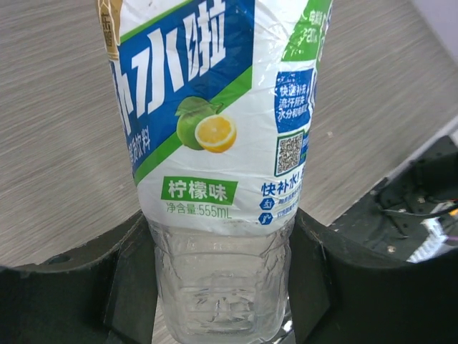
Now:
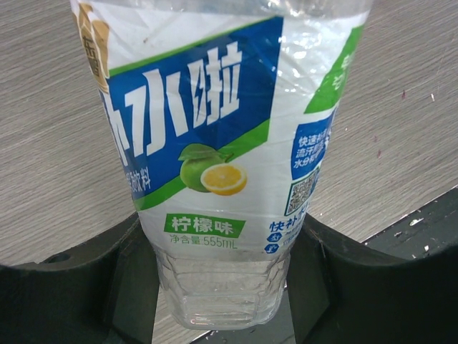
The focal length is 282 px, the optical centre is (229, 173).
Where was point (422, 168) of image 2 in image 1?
[331, 189]
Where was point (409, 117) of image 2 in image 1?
[316, 150]
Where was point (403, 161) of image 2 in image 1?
[317, 185]
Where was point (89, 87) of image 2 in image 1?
[44, 151]
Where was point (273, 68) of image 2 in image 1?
moved
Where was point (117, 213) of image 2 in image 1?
hidden
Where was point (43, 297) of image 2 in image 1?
on the gripper
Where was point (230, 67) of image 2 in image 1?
moved
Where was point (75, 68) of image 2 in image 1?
[29, 135]
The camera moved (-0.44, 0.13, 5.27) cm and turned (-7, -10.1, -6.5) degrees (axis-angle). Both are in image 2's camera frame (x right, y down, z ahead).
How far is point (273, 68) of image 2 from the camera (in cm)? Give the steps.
In image 1: it moved, so can't triangulate
Estimated depth ≈ 5.9 cm
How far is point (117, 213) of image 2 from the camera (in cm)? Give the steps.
In image 1: hidden, so can't triangulate
Estimated depth ≈ 24.6 cm
